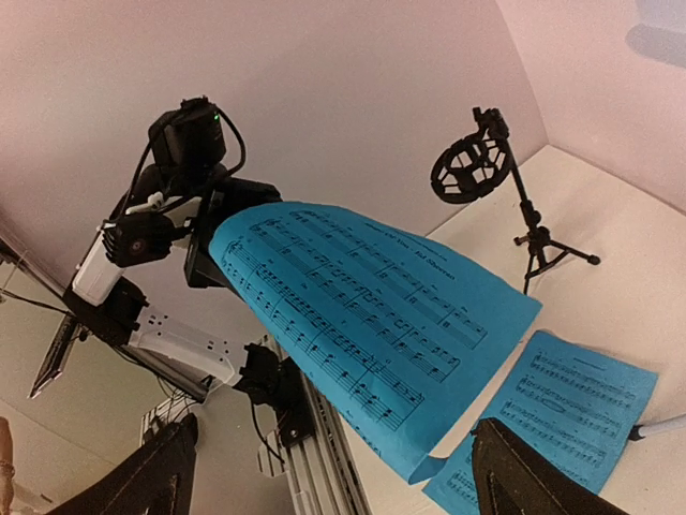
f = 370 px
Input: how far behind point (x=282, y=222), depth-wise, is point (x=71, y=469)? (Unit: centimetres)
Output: 118.9 centimetres
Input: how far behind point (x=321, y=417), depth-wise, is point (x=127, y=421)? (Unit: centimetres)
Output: 78.9 centimetres
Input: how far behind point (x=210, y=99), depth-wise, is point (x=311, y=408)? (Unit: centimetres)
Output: 8.9 centimetres
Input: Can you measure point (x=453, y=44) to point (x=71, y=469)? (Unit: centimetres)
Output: 247.7 centimetres
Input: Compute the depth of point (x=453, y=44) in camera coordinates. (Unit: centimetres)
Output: 59.8 centimetres
